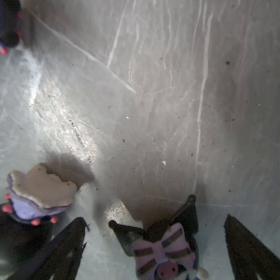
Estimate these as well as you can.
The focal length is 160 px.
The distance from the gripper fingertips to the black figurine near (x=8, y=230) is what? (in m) That's about 0.07 metres.
